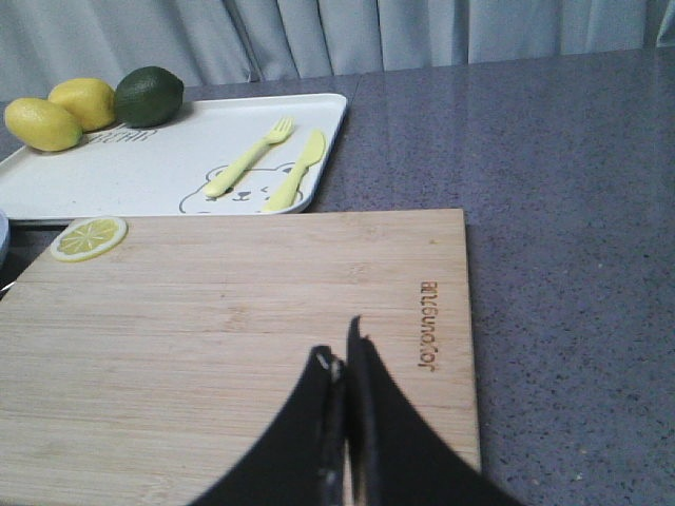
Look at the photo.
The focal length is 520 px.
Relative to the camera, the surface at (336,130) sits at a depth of 53.7 centimetres.
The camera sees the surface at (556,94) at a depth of 56.7 centimetres.
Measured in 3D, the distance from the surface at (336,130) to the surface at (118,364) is 32.5 centimetres.
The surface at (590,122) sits 50.4 centimetres from the camera.
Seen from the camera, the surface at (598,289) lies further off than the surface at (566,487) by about 9.4 centimetres.
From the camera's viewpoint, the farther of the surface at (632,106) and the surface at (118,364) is the surface at (632,106).
